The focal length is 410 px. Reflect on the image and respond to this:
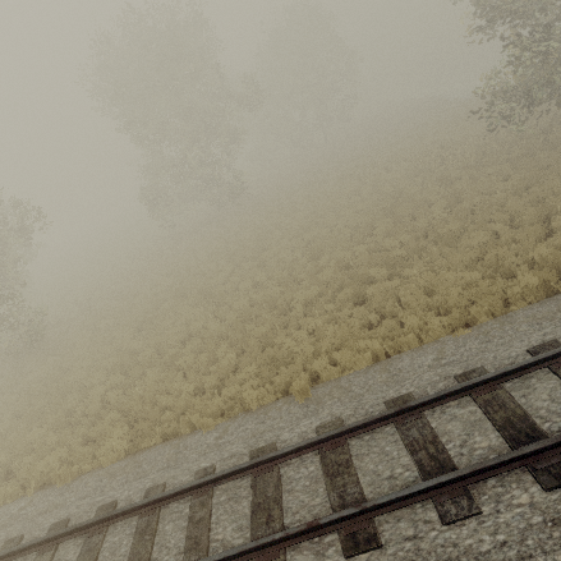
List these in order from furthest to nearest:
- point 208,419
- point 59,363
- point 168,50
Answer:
1. point 168,50
2. point 59,363
3. point 208,419

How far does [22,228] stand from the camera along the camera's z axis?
2001cm

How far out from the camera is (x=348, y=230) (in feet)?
57.6

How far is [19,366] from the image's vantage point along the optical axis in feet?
63.1

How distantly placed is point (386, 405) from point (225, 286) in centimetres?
1103

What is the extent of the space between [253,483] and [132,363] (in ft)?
29.0

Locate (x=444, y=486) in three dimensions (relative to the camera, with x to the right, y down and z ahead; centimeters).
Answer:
(232, 291, 598)

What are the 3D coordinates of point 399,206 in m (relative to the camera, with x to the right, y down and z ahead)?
(5.39, -3.40, 18.62)

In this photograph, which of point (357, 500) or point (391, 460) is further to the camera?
point (391, 460)

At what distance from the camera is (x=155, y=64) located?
26776 mm

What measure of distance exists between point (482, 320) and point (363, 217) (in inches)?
378

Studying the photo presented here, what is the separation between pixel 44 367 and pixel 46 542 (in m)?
10.8

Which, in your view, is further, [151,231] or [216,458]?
[151,231]

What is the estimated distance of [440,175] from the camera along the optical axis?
18968 mm

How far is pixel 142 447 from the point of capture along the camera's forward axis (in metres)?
10.3

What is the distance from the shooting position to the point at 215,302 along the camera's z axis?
17.3 metres

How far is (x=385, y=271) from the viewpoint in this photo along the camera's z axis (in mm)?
12988

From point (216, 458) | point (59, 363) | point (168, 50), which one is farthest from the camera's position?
point (168, 50)

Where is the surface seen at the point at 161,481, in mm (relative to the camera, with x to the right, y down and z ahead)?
(-2412, 4044, 8375)

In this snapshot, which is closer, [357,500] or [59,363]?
[357,500]

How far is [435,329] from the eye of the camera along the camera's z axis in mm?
9844

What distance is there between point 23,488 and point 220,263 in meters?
12.9

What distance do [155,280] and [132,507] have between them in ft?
55.1
